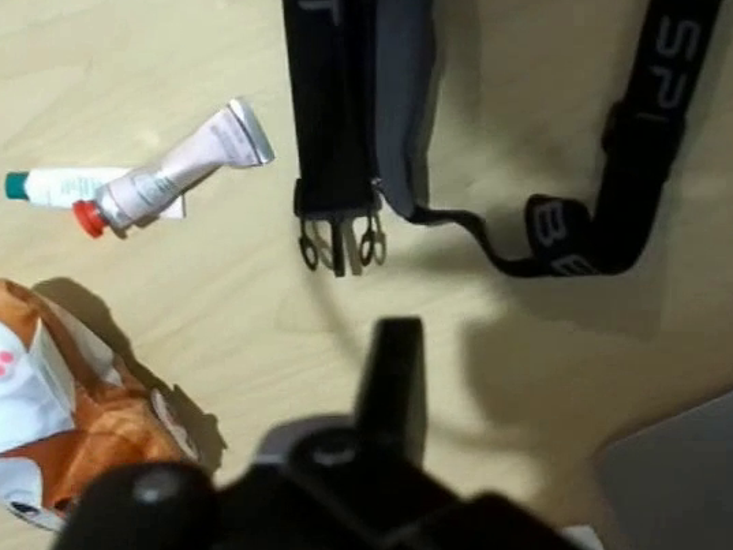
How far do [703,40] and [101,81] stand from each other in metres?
0.243

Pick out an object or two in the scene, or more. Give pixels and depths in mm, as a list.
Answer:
- belt (666, 56): 386 mm
- orange-brown pouch (42, 399): 417 mm

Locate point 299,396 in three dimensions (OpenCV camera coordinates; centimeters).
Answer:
(-3.0, 5.7, 48.2)

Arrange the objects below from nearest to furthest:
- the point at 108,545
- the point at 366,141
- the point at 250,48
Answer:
1. the point at 108,545
2. the point at 366,141
3. the point at 250,48

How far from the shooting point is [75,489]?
1.419 ft

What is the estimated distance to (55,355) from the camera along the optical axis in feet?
1.372

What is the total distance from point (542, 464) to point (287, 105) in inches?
8.30

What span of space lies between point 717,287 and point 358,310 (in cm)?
16.3

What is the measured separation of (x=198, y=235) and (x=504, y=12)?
0.538 ft

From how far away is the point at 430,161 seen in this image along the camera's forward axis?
1.391 ft

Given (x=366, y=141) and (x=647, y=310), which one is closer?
(x=366, y=141)

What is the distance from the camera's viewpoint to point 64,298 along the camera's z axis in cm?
47.1

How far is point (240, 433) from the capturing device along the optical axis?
49.5 cm

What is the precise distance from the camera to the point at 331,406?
483mm

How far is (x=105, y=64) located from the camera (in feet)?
1.382

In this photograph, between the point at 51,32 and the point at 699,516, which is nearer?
the point at 51,32

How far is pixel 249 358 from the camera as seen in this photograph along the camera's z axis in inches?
18.74

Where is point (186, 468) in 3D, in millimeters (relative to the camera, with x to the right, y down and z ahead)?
(-19, 21, 115)
